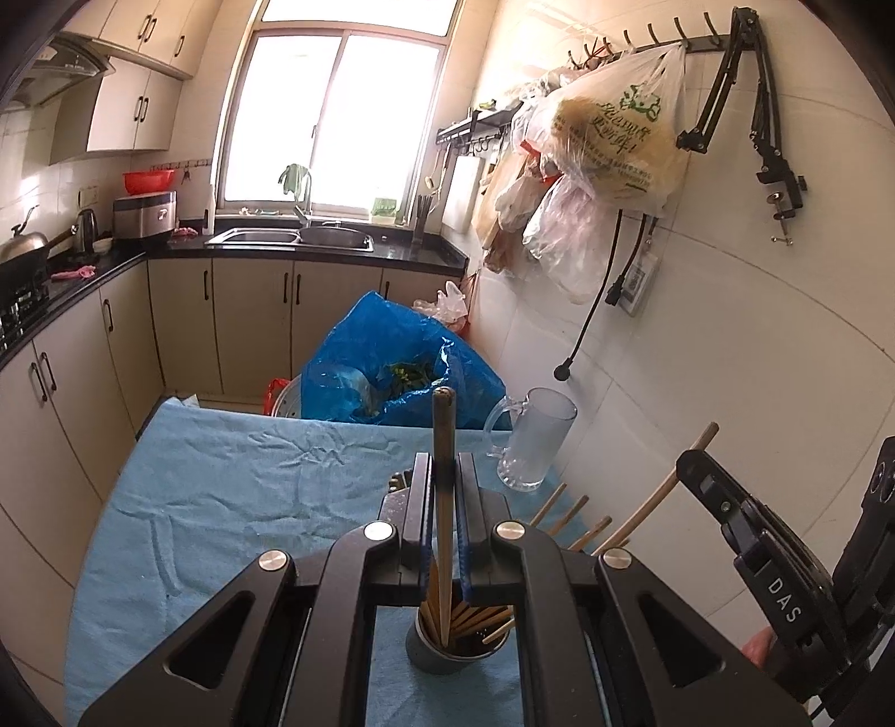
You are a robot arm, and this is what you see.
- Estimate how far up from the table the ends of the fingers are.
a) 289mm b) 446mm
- a)
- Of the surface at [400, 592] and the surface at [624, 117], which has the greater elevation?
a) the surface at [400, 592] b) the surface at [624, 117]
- b)
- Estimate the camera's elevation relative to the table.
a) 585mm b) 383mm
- b)
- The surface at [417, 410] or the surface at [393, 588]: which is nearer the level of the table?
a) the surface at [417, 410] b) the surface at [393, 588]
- a)
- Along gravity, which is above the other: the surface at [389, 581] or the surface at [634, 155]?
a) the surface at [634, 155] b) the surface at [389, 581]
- a)
